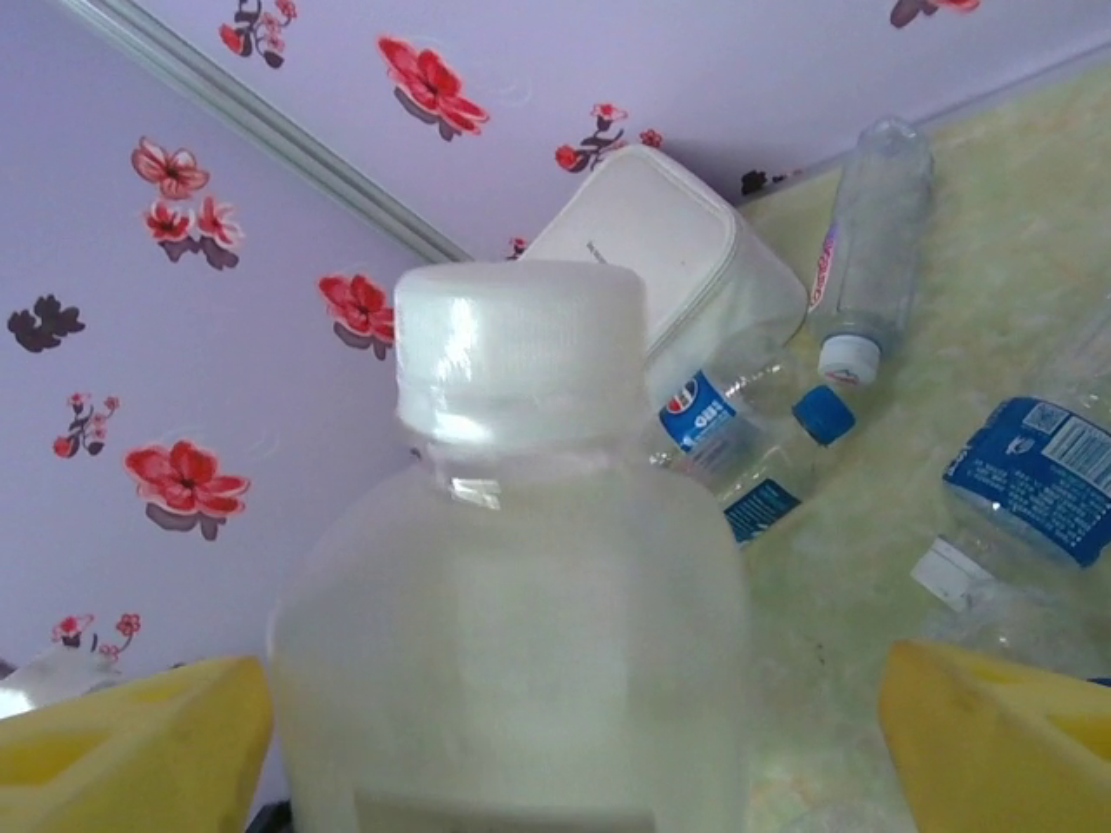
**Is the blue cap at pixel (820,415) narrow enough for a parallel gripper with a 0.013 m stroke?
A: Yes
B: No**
B

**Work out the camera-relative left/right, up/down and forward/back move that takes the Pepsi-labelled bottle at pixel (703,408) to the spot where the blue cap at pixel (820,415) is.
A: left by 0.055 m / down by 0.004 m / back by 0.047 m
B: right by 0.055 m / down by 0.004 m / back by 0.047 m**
B

